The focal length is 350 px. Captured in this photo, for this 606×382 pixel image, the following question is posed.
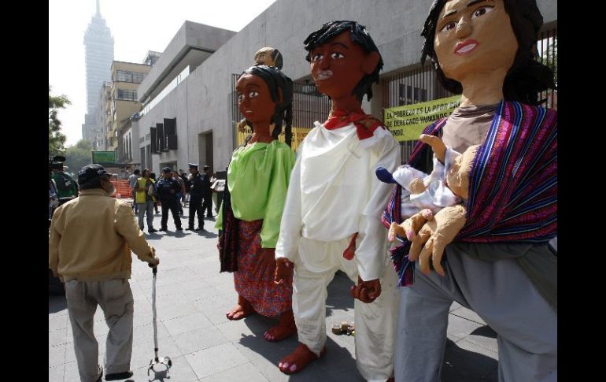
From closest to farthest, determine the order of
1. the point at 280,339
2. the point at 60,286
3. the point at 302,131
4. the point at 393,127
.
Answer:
the point at 280,339
the point at 60,286
the point at 393,127
the point at 302,131

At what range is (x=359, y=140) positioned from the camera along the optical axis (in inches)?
79.5

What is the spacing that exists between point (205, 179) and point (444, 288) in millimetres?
7725

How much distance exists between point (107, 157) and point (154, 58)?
14.8 metres

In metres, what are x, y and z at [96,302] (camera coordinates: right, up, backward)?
(-1.35, -0.73, -2.29)

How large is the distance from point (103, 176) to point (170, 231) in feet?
20.6

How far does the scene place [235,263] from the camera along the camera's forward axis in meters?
3.08

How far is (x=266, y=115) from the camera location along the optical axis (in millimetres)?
2898

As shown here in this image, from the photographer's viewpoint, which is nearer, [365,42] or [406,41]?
[365,42]

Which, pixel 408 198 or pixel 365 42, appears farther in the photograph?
pixel 365 42

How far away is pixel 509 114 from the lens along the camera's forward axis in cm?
133

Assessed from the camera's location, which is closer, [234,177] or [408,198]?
[408,198]

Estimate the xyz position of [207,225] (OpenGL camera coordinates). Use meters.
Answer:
(-2.47, -0.89, -9.03)

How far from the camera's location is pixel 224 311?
11.2 feet

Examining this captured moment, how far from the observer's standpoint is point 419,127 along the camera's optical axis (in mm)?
5305

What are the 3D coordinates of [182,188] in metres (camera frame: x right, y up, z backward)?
(-3.89, 0.08, -11.36)

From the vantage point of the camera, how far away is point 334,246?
87.0 inches

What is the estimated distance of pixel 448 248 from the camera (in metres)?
1.47

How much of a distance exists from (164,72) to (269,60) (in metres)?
24.0

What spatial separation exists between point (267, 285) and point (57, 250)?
1503 mm

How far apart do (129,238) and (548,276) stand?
86.9 inches

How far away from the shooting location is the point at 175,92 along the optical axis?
19984 mm

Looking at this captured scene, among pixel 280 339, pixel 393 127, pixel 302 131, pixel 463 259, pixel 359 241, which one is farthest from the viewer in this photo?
pixel 302 131
